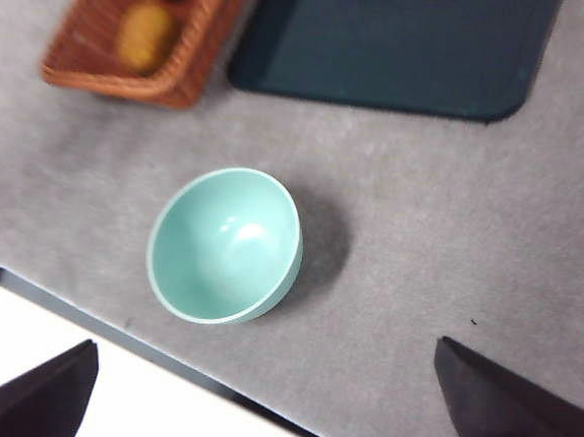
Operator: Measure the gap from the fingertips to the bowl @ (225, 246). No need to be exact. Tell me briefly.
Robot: The bowl @ (225, 246) lies roughly 0.26 m from the fingertips.
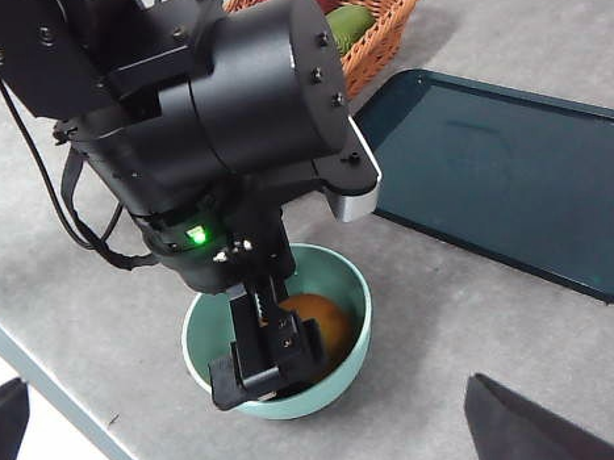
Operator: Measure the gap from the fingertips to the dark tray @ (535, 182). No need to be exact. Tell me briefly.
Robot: The dark tray @ (535, 182) lies roughly 0.39 m from the fingertips.
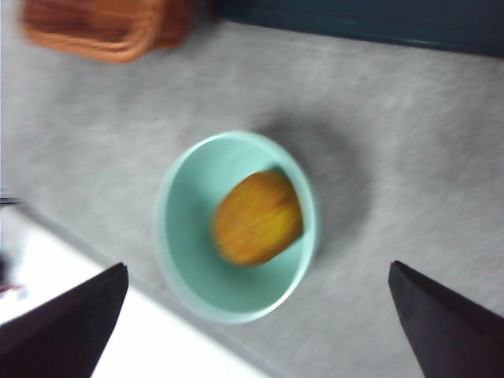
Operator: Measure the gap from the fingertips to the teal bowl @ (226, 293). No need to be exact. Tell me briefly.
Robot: The teal bowl @ (226, 293) lies roughly 0.14 m from the fingertips.
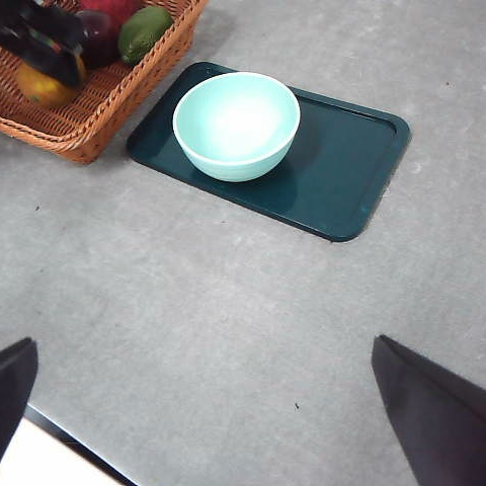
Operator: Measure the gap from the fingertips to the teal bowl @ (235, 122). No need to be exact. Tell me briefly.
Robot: The teal bowl @ (235, 122) lies roughly 0.39 m from the fingertips.
